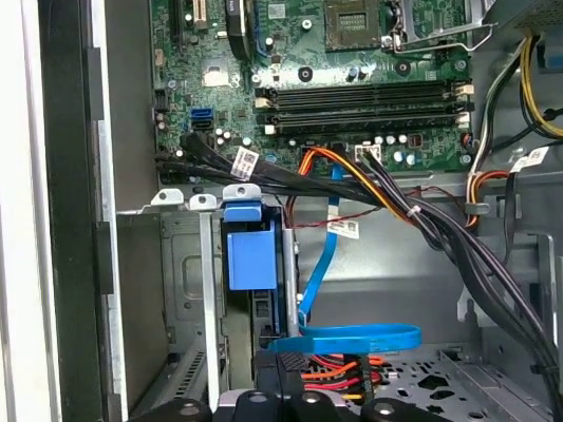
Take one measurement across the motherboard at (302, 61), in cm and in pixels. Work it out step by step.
True size: about 24.6 cm
Endpoints: (153, 61), (469, 61)
Size in pixels = 469 - 153 = 316 px
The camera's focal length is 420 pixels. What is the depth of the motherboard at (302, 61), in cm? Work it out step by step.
Distance = focal length * true size / size in pixels = 420 * 24.6 / 316 = 32.7 cm
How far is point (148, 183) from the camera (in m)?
0.299
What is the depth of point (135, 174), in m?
0.271
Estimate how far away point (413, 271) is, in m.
0.341
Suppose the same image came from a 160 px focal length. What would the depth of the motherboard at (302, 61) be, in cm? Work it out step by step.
Distance = focal length * true size / size in pixels = 160 * 24.6 / 316 = 12.5 cm
